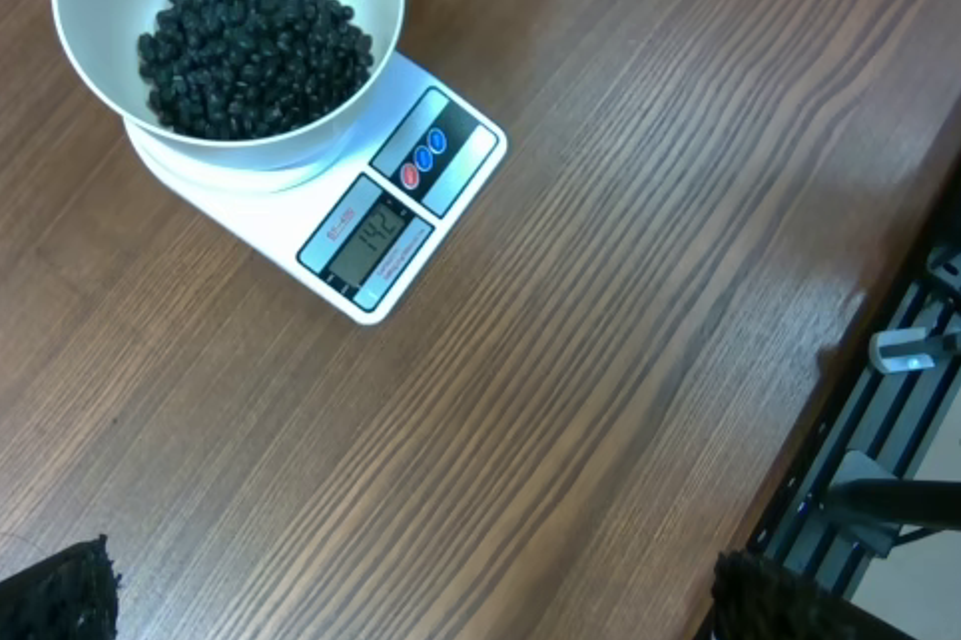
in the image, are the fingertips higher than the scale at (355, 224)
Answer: No.
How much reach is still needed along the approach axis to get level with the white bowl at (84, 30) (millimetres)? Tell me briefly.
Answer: 278 mm from the fingertips.
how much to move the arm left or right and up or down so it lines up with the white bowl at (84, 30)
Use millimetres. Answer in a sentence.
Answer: It needs 169 mm left and 76 mm up.
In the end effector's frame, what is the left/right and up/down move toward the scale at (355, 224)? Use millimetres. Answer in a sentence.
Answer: The gripper should go 44 mm left and 28 mm down.
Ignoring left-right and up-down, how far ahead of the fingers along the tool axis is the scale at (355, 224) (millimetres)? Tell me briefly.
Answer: Estimated 305 mm.
